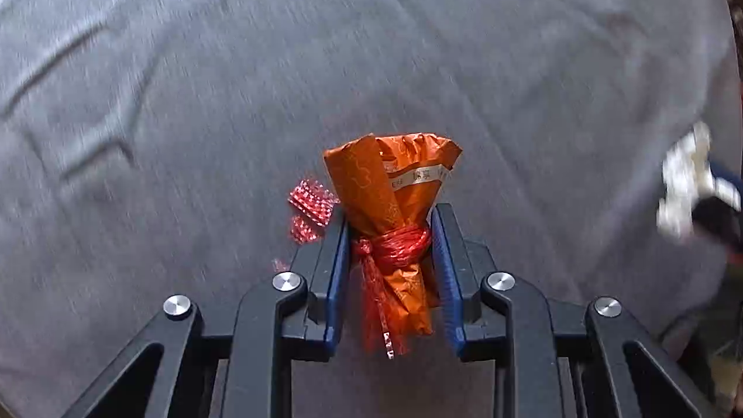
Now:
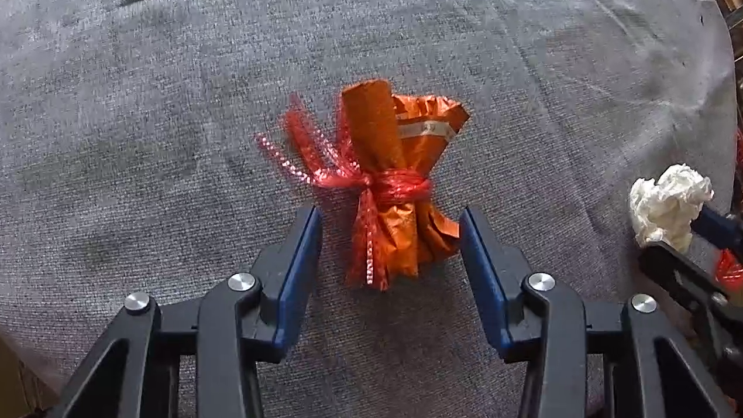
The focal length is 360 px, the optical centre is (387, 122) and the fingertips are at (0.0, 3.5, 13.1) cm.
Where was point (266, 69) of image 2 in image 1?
[215, 238]
